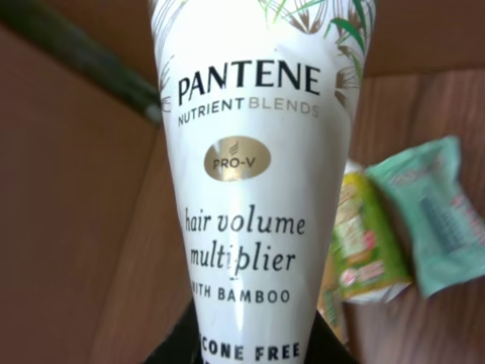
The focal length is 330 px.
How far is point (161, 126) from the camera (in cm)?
54.0
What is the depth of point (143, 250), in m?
0.473
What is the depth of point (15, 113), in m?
0.360
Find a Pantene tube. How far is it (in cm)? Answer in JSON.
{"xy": [261, 59], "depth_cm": 5.8}
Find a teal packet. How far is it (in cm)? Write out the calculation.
Pixel: (461, 249)
Edges: (415, 148), (474, 278)
Size in pixels = √((474 − 415)² + (278 − 148)²) = 143 px
True size ≈ 13.2 cm
Depth = focal length × true size / size in pixels = 330 × 13.2 / 143 = 30.5 cm
